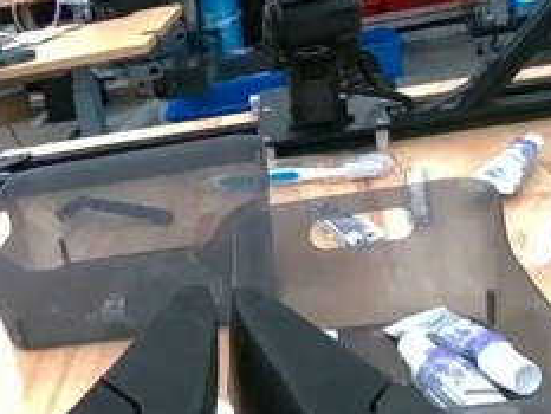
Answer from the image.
Does the point at [211, 79] appear closer to the camera than the point at [150, 1] in this picture? Answer yes or no.
yes
What's the 3D distance the point at [211, 79] to the point at [209, 10] in m? Leave out the unit.
1.94
If I'm looking through this camera, how far away is the point at [209, 10] in m? Leave out the unit.
4.09
How far away does the point at [235, 263] sit from the point where this was shot in m? Leave out the unit.
0.43
At what distance from the camera does the point at [280, 410] appear in m? Leave out the unit.
0.08
Estimate how far from the lens the point at [495, 8] is. Report lengths in m. Leave out the unit.
4.29
